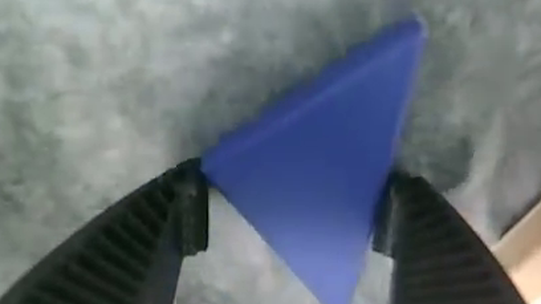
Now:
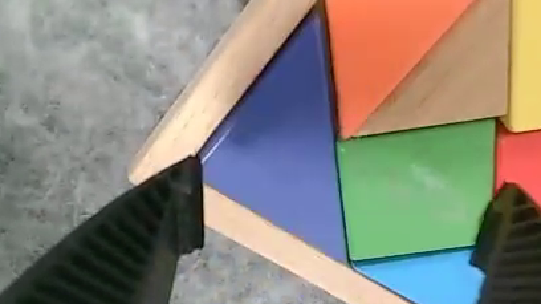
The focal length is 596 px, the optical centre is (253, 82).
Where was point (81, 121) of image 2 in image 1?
out of view
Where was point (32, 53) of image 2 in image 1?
[264, 280]
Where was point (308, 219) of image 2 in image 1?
out of view
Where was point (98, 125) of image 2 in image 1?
out of view
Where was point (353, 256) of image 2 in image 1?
out of view
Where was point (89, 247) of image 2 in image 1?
on the gripper
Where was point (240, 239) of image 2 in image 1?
out of view
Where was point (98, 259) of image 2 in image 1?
on the gripper
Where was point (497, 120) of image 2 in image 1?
out of view
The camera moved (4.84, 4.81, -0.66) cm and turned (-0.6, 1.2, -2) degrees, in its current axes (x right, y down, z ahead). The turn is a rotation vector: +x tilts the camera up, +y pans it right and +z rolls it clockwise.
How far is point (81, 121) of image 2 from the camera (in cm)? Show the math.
Match in image 1: out of view, so can't triangulate
Depth by eye ≈ 14.4 cm
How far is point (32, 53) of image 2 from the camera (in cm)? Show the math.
Match in image 1: (264, 280)
Lens distortion: small
Corrected for the turn = (264, 280) rotated by (0.6, -1.2, 2) degrees = (245, 273)
Parallax in y = 273 − 53 = 220 px
Pixels from centre = 273 − 82 = 191 px
Depth = (focal length × move down − pixels from centre × move ahead) / parallax = (596 × 4.81 − 191 × (-0.66)) / 220 = (2866.76 − (-126.06)) / 220 = 2992.82 / 220 = 13.6 cm
